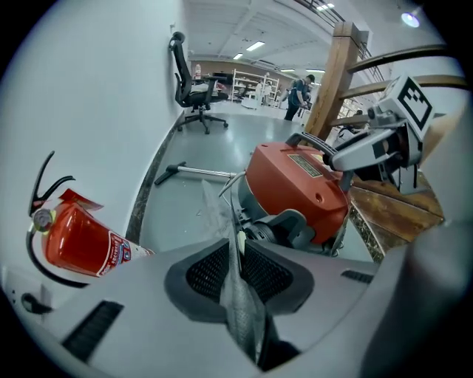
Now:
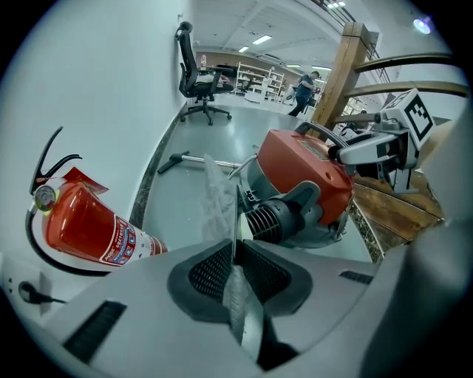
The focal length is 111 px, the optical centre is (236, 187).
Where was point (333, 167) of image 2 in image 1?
[326, 184]
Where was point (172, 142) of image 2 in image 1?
[169, 153]
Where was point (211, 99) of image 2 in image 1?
[207, 108]
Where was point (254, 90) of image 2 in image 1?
[250, 96]
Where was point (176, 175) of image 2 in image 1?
[173, 186]
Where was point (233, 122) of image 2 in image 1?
[230, 130]
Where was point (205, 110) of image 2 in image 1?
[202, 119]
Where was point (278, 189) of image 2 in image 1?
[266, 210]
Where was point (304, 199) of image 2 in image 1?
[291, 226]
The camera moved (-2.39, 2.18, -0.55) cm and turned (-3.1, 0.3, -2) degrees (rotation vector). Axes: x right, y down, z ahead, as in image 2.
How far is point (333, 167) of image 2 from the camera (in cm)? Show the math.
Same point in image 1: (326, 184)
Lens distortion: too large to triangulate
Estimated depth ≈ 14.4 cm
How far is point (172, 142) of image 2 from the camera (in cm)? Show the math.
Same point in image 1: (169, 153)
Lens distortion: too large to triangulate
Estimated depth ≈ 88.0 cm
